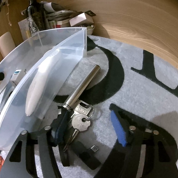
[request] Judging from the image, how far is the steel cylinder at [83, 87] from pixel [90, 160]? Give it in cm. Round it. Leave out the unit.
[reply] 11
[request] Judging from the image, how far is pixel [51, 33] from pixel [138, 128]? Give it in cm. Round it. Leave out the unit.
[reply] 29
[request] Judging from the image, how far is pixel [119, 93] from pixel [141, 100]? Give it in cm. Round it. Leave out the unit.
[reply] 4
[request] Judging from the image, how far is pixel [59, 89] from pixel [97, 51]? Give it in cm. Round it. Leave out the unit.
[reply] 15
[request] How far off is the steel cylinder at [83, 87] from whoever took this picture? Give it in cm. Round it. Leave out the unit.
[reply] 13
